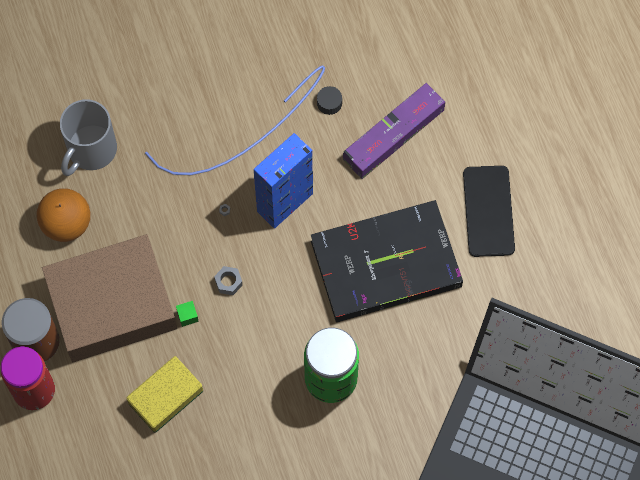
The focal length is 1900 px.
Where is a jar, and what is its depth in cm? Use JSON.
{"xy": [331, 365], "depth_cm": 279.2}
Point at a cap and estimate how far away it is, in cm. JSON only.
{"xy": [329, 100], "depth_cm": 307.1}
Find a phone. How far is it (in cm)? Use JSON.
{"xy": [488, 211], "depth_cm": 302.1}
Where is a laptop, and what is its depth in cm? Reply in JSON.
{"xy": [540, 406], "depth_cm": 290.9}
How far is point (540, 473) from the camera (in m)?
2.873
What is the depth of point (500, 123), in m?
3.082
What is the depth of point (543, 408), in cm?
290.8
